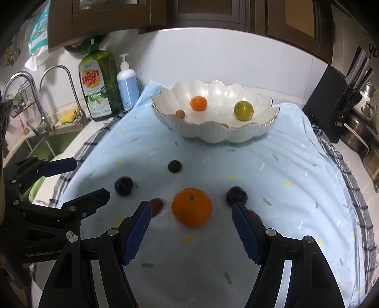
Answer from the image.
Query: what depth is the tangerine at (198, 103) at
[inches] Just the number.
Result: 13.8
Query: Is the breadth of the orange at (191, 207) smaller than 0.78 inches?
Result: Nope.
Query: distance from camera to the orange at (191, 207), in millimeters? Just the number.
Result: 150
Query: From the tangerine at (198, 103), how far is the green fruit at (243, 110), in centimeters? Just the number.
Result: 11.6
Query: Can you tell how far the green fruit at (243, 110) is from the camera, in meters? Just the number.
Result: 0.305
